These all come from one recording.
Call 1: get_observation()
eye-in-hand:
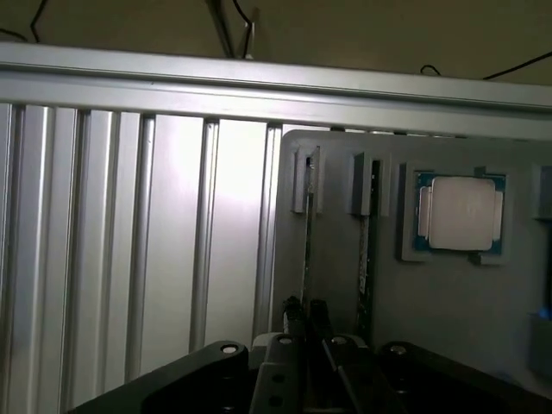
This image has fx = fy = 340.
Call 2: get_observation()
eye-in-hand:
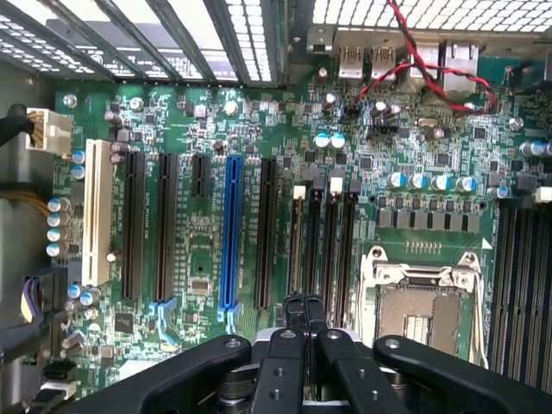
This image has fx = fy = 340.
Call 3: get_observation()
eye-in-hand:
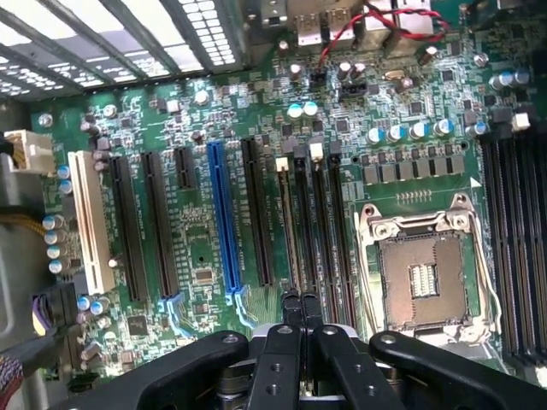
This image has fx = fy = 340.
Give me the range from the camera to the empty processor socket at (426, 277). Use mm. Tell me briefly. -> Around 206 millimetres.
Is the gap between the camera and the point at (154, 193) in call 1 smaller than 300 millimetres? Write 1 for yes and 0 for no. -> 1
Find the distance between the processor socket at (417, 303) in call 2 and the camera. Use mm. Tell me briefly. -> 204 millimetres or so.
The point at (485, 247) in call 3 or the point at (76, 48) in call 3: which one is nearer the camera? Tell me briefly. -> The point at (76, 48) in call 3 is closer.
